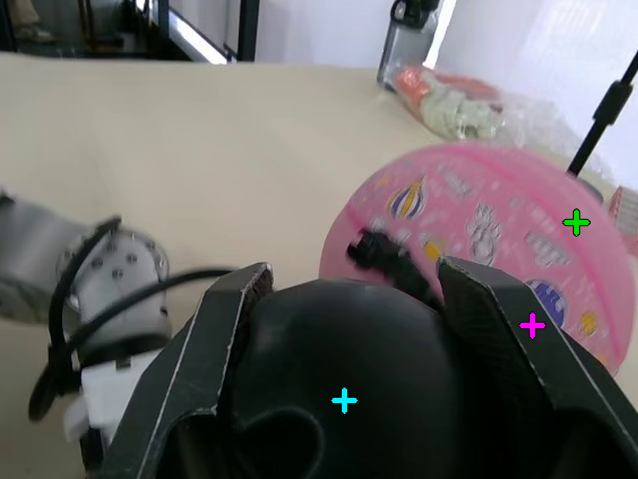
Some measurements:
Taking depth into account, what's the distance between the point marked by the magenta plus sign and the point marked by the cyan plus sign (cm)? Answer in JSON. {"answer_cm": 3.0}
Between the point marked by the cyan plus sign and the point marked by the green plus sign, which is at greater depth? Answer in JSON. {"answer": "point marked by the green plus sign"}
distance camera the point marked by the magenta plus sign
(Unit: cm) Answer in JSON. {"answer_cm": 6.5}
